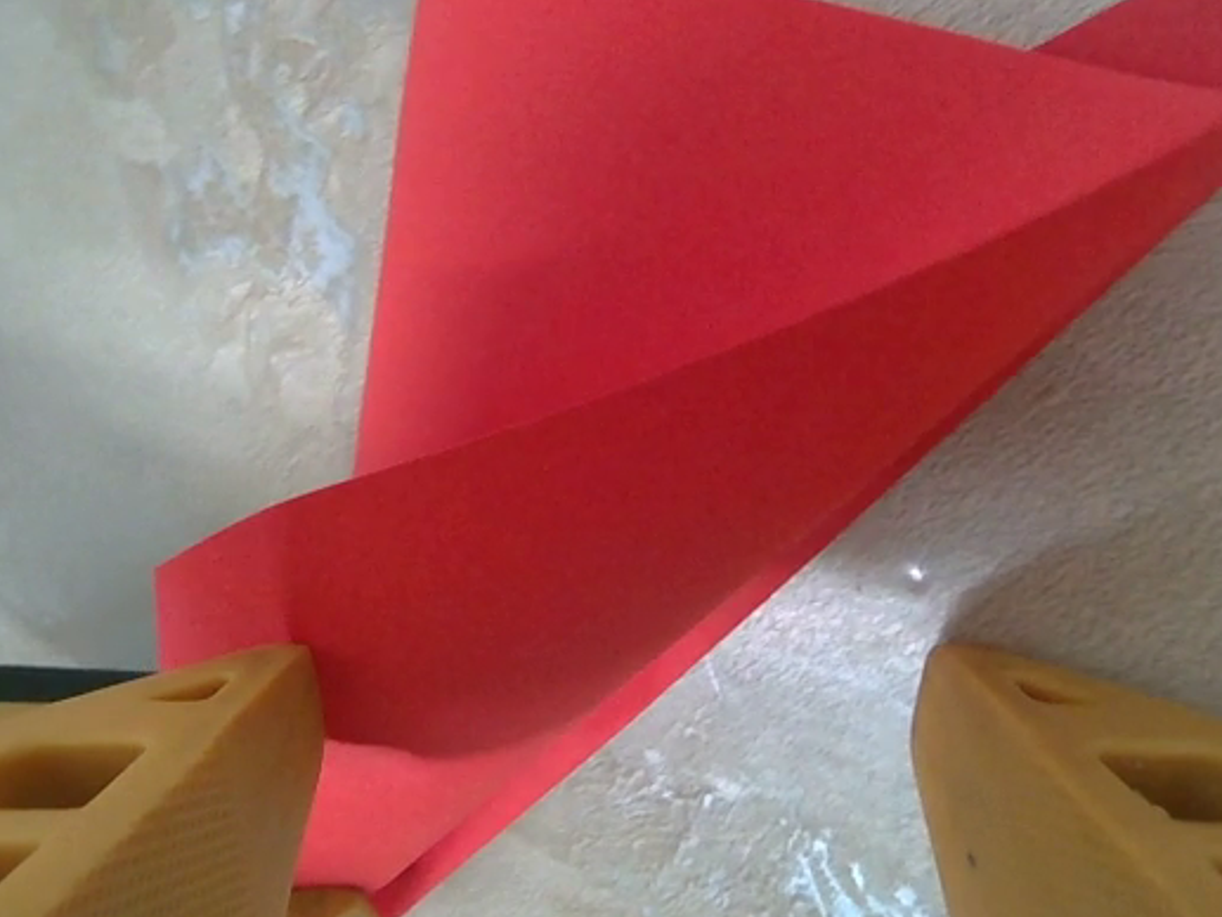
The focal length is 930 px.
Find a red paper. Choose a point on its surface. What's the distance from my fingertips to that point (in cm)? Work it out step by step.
Where the fingertips would meet: at (620, 686), depth: about 9.4 cm
Red paper: at (726, 237), depth: about 8.9 cm
Forward = object depth - fingertip depth = 8.9 - 9.4 = -0.5 cm
Right of the fingertips: about 1.0 cm
Down from the fingertips: about -4.5 cm
Distance = sqrt(forward^2 + right^2 + down^2) = sqrt((-0.5)^2 + 1.0^2 + (-4.5)^2) = 4.6 cm
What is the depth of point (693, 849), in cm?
11.5
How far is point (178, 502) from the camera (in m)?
0.162
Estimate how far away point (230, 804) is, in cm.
7.5
